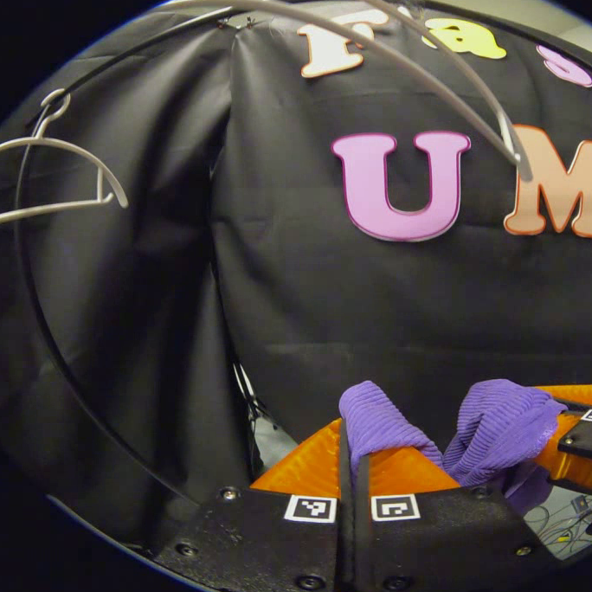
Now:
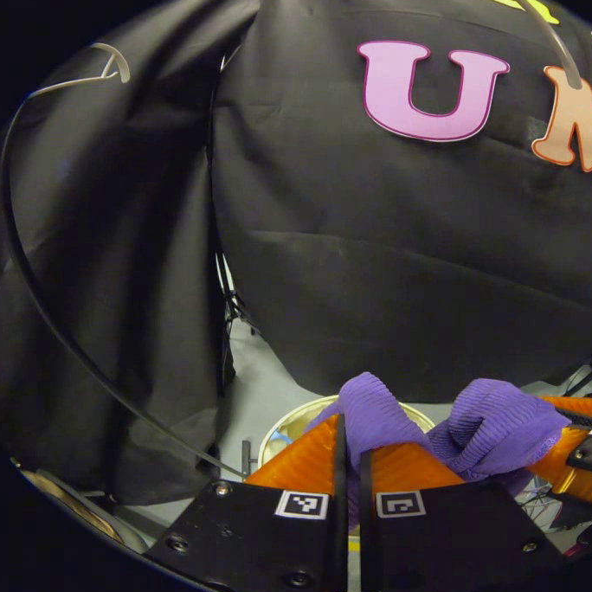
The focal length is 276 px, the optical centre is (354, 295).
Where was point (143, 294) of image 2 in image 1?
[171, 400]
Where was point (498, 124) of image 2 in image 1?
[469, 207]
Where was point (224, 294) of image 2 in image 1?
[245, 398]
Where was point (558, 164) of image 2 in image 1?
[532, 234]
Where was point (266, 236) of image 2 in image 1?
[278, 344]
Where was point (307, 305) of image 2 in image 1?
[325, 402]
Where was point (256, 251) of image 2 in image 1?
[271, 362]
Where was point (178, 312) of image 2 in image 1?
[205, 415]
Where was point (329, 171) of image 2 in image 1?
[326, 282]
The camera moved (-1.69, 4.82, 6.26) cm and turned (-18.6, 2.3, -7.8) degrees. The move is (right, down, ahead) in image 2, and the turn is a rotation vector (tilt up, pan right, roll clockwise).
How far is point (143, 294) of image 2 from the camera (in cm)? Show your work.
Same point in image 1: (171, 400)
Lens distortion: too large to triangulate
Depth by eye ≈ 45.2 cm
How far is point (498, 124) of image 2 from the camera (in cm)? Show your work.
Same point in image 1: (469, 207)
Lens distortion: too large to triangulate
Depth by eye ≈ 38.5 cm
